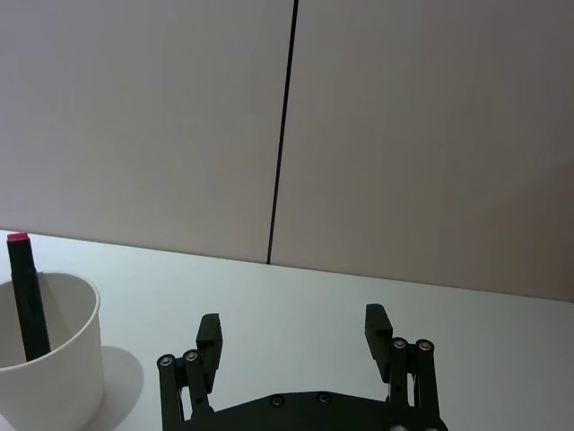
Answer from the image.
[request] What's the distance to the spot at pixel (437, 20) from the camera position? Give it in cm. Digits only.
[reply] 31.0
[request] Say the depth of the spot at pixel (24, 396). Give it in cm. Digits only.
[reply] 22.7
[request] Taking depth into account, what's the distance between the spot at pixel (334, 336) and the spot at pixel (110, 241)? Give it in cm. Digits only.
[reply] 32.5
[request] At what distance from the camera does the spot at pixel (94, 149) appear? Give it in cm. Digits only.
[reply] 41.3
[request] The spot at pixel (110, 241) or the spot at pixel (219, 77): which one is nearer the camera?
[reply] spot at pixel (219, 77)
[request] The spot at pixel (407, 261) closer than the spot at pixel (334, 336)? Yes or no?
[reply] No
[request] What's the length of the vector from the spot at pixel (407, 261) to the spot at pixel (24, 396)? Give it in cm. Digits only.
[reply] 41.4
